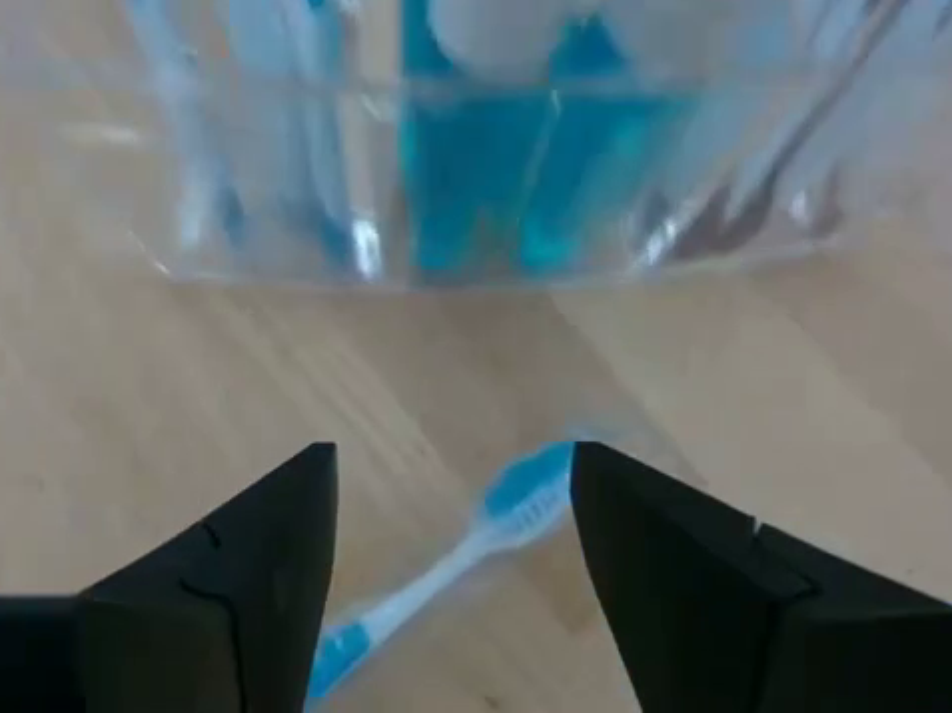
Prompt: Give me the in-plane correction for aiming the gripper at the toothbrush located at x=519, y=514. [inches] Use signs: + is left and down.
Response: [-0.7, 1.2]

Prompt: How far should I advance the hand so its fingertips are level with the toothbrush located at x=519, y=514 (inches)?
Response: 1.2

